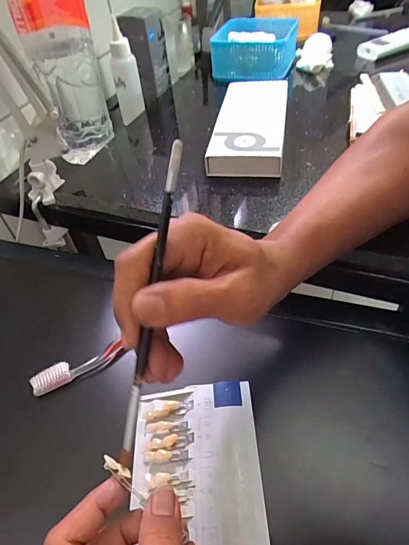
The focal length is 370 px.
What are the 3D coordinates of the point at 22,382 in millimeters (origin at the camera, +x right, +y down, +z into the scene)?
(-224, 136, 455)

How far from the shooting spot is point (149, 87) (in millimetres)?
619

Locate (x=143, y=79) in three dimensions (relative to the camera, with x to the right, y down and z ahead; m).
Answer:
(-0.101, -0.318, 0.606)

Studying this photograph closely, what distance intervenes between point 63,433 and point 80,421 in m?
0.023

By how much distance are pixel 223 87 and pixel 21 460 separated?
641 millimetres

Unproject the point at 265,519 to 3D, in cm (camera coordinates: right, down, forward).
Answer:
(4.3, 17.5, 26.2)

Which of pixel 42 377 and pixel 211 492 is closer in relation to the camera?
pixel 211 492

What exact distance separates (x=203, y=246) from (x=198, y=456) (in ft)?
0.573

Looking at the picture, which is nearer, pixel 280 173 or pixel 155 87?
pixel 280 173

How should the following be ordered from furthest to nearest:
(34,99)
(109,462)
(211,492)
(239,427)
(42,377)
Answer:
(34,99) > (42,377) > (239,427) > (211,492) > (109,462)

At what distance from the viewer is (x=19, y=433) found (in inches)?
17.57

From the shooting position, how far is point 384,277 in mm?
348

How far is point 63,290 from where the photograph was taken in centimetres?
45.5

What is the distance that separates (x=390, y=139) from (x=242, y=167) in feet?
0.535

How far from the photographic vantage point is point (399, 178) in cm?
31.2

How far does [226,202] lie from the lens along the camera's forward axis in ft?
1.345

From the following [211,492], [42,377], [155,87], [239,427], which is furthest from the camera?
[155,87]

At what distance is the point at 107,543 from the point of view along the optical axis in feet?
0.732

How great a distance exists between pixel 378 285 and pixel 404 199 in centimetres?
8.4

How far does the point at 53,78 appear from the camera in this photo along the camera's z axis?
1.593 ft

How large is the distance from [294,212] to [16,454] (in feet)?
1.382

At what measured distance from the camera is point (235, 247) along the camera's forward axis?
0.771 feet

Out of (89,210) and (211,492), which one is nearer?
(211,492)
